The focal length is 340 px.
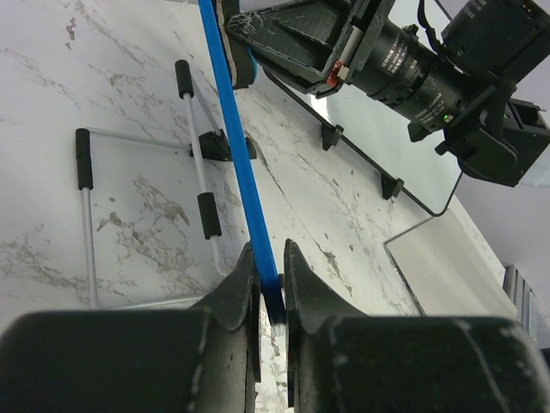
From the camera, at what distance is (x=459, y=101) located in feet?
0.948

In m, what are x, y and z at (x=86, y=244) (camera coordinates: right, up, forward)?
(-0.143, -0.027, 0.247)

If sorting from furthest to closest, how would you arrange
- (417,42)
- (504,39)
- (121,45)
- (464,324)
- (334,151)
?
1. (334,151)
2. (121,45)
3. (417,42)
4. (504,39)
5. (464,324)

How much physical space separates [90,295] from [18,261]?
4.9cm

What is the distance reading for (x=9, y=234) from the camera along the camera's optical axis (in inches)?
8.71

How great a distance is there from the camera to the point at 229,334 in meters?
0.049

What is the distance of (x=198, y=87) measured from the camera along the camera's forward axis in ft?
1.309

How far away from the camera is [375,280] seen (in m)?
0.447

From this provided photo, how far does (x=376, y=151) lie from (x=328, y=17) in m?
0.298

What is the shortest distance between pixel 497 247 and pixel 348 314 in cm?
91.3

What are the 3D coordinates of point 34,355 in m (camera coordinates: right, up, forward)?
(-0.023, -0.014, 0.031)

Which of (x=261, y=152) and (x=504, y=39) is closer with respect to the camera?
(x=504, y=39)

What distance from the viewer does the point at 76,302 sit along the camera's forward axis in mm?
227

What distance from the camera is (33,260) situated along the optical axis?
22.3 centimetres

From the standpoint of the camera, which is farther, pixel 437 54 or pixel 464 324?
pixel 437 54

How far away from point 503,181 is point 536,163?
3.0 centimetres

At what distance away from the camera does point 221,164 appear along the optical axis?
36.8 cm

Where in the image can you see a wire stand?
[207,216]
